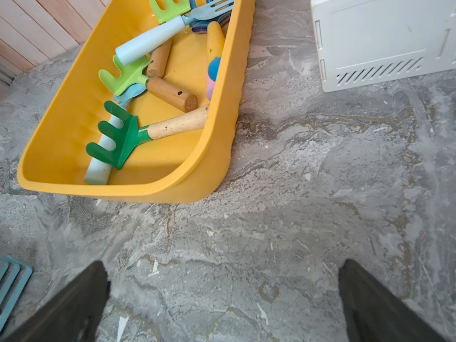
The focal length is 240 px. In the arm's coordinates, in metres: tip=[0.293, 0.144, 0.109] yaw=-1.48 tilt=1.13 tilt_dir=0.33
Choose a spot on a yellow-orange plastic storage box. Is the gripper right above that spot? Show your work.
Yellow-orange plastic storage box: pixel (156, 169)
Going straight down, the gripper lands at: (288, 294)
Gap right in the picture ≈ -0.131 m
Gap up in the picture ≈ 0.115 m
Picture right, in the arm's axes = (cos(yaw), sin(yaw)) = (cos(-1.48), sin(-1.48)) = (0.091, -0.996)
Picture up, in the arm's axes = (-sin(yaw), cos(yaw)) = (0.996, 0.091)
Move = gap right * picture right + gap up * picture up = -0.131 * (0.091, -0.996) + 0.115 * (0.996, 0.091) = (0.103, 0.141) m
New position = tip + move = (0.293, 0.144) + (0.103, 0.141) = (0.396, 0.285) m
Distance to move = sqrt(0.103^2 + 0.141^2) = 0.175 m
Lined up (within 0.02 m)? 0.175 >= 0.02, so no
